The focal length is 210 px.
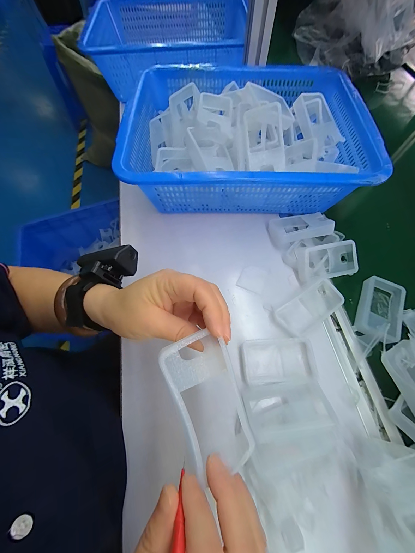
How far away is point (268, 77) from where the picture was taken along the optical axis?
1.367 ft

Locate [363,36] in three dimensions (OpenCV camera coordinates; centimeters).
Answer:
(40.6, -62.3, 55.2)

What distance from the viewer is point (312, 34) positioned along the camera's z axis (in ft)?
2.085

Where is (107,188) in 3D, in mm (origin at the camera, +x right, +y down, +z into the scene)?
(-809, -709, 1717)

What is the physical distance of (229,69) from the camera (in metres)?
0.406

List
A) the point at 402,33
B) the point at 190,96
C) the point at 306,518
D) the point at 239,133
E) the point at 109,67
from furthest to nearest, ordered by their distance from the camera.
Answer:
the point at 402,33, the point at 109,67, the point at 190,96, the point at 239,133, the point at 306,518

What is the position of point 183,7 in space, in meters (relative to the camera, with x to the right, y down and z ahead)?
(-0.065, -0.729, 0.575)

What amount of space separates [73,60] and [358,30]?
1.330 metres

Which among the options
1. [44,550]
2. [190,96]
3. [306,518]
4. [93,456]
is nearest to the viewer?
[44,550]

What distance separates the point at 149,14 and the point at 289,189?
0.707 metres

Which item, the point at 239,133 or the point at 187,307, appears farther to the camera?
the point at 239,133

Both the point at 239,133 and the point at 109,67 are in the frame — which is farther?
the point at 109,67

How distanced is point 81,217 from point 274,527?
1.110 meters

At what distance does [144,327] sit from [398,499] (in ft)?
0.919

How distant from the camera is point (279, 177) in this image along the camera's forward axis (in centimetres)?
28.2

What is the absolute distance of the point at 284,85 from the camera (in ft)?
1.386

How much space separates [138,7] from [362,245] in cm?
119.0

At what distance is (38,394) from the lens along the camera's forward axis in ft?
0.579

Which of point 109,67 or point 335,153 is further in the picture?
point 109,67

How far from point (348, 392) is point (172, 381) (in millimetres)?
262

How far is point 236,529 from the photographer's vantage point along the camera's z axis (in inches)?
4.70

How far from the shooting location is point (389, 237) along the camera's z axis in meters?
0.950

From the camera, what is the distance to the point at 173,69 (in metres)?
0.414
